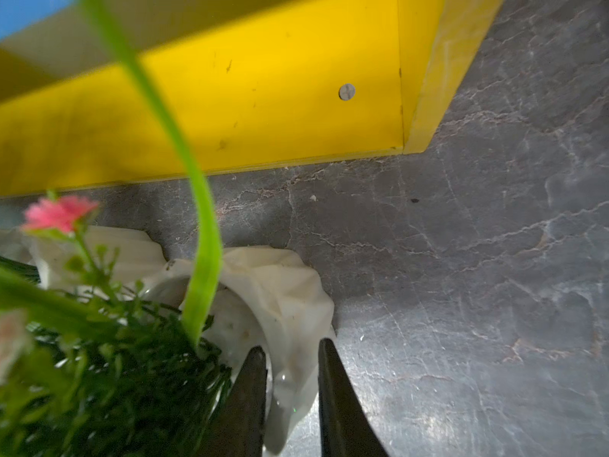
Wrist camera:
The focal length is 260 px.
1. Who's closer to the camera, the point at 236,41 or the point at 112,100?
the point at 236,41
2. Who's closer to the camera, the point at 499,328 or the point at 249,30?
the point at 499,328
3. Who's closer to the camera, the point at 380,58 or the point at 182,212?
the point at 380,58
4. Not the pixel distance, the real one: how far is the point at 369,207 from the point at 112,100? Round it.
0.24 metres
